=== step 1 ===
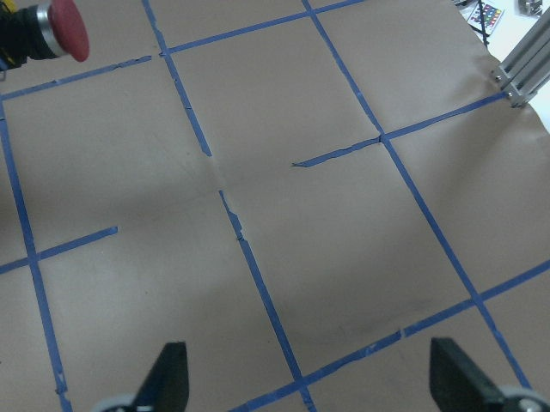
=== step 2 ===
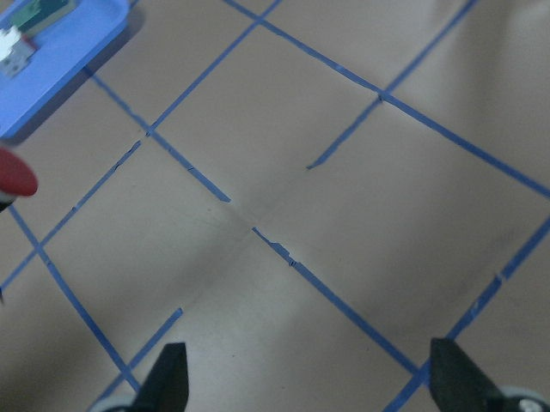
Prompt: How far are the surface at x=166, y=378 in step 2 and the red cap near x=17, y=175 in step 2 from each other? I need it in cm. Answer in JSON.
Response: {"value_cm": 18.7}

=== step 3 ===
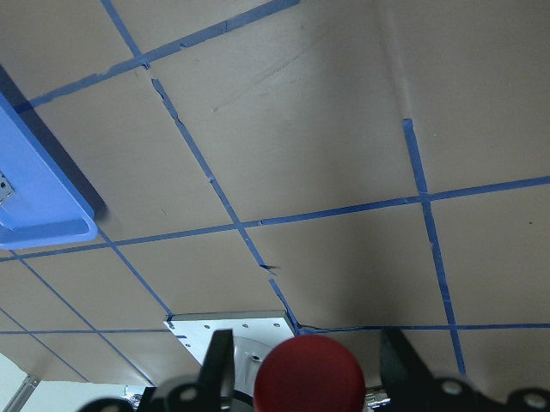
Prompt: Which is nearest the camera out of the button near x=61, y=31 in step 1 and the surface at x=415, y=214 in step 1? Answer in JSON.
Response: {"value": "button near x=61, y=31 in step 1"}

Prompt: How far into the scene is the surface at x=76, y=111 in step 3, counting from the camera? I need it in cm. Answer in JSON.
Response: {"value_cm": 48.0}

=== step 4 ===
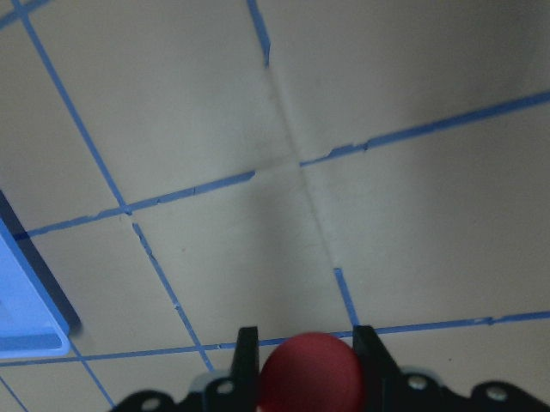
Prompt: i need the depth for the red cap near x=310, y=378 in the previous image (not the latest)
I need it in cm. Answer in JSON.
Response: {"value_cm": 14.0}

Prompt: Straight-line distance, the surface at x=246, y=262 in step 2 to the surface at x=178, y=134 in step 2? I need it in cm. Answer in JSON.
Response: {"value_cm": 22.6}

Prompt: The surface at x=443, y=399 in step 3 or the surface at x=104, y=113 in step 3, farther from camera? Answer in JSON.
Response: {"value": "surface at x=104, y=113 in step 3"}

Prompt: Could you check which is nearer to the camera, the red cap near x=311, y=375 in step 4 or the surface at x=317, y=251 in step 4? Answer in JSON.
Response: {"value": "red cap near x=311, y=375 in step 4"}

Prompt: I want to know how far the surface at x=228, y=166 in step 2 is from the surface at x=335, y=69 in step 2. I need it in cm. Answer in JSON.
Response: {"value_cm": 20.1}

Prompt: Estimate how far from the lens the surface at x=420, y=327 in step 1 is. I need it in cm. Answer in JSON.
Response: {"value_cm": 47.4}

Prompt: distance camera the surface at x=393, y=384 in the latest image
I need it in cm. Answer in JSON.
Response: {"value_cm": 11.2}

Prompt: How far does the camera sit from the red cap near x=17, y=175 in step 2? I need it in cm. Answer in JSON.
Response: {"value_cm": 24.1}

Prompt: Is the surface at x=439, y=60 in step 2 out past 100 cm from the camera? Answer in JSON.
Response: {"value": false}

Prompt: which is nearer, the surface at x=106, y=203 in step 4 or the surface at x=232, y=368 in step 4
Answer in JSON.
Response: {"value": "surface at x=232, y=368 in step 4"}

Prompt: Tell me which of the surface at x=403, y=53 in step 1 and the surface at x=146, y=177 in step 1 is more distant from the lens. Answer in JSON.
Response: {"value": "surface at x=403, y=53 in step 1"}

